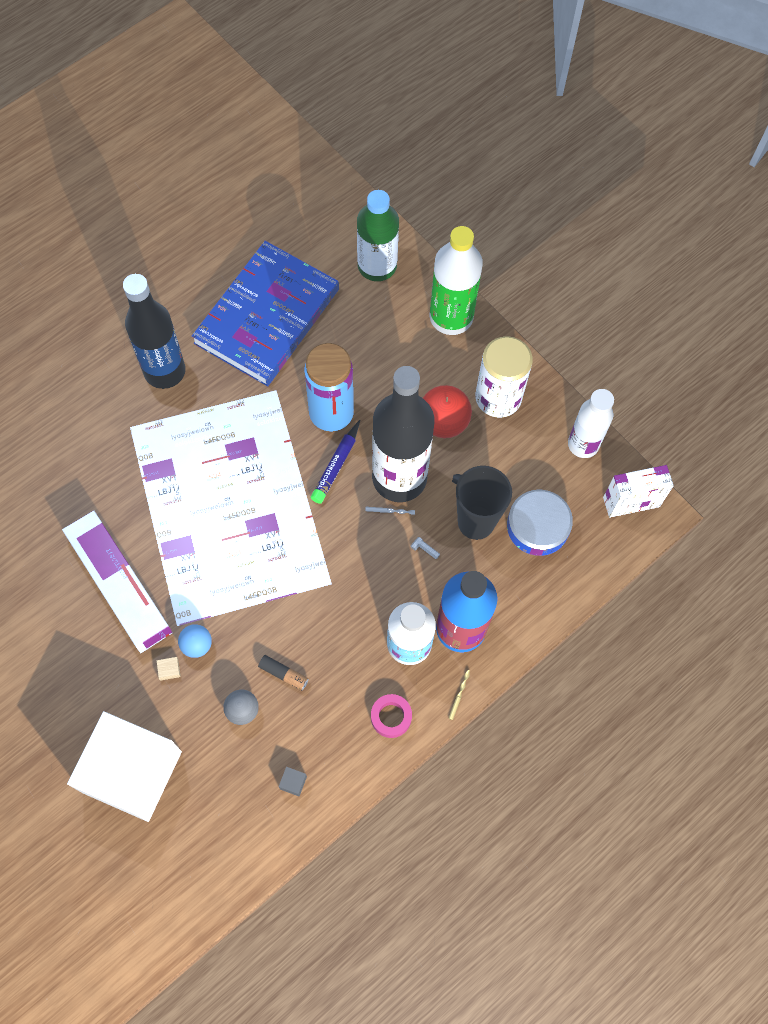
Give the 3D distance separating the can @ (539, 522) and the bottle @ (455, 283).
0.34 m

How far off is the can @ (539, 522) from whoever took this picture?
1.59 m

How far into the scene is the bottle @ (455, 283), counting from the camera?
1.60 m

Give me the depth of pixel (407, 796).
2.22 m

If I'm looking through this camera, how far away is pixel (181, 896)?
1.45 m

